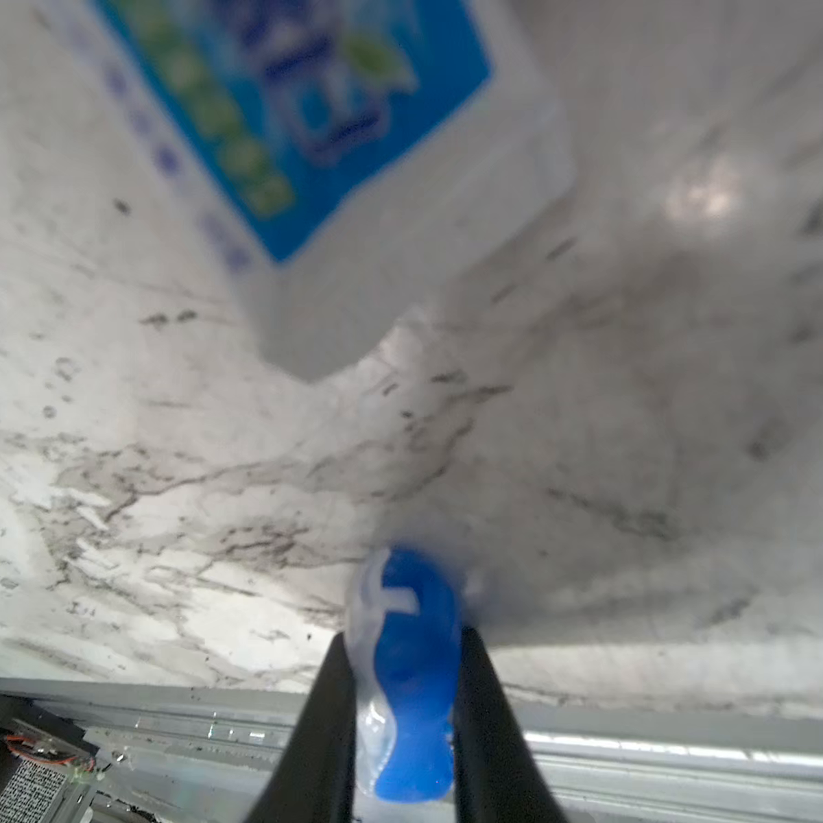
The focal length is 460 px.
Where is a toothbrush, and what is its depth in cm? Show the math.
Pixel: (415, 591)
Edge pixels: (354, 672), (458, 679)
Size in pixels = √((458 − 354)² + (679 − 672)²) = 104 px
Physical size ≈ 1.8 cm
Depth = focal length × physical size / size in pixels = 460 × 1.8 / 104 = 8.0 cm
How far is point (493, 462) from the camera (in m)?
0.062
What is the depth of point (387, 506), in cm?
7.4
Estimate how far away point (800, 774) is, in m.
0.096
